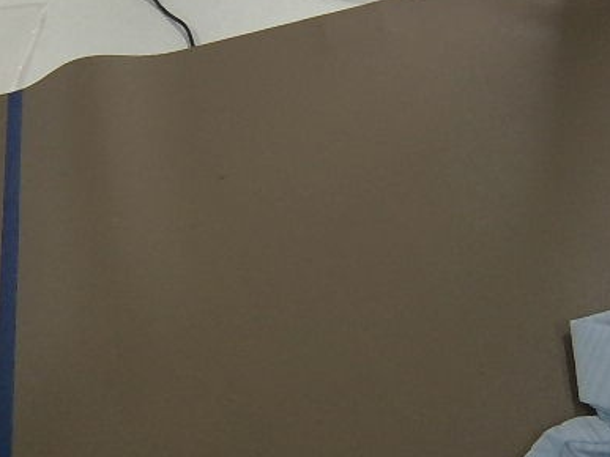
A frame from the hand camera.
<question>In terms of distance to the camera, which is greater: pixel (136, 364) or pixel (292, 128)?
[A] pixel (136, 364) [B] pixel (292, 128)</question>
<answer>[B]</answer>
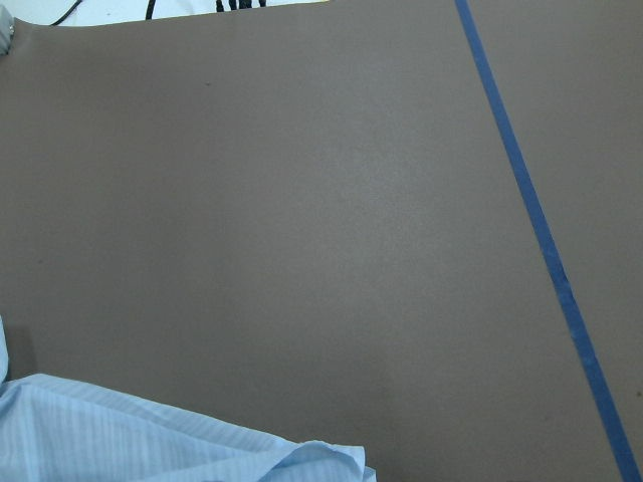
<question>In terms of distance to the camera, which is greater: pixel (30, 104) or pixel (341, 225)?
[A] pixel (341, 225) [B] pixel (30, 104)</question>
<answer>[B]</answer>
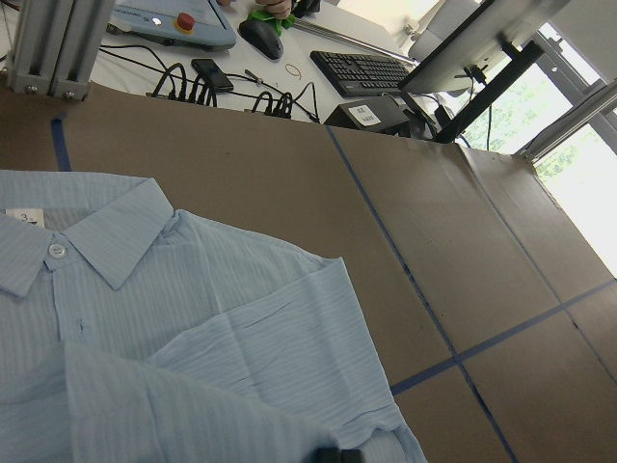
<question>In terms of distance to the camera, which is greater: pixel (549, 272) or pixel (194, 360)?
[A] pixel (194, 360) [B] pixel (549, 272)</question>
<answer>[B]</answer>
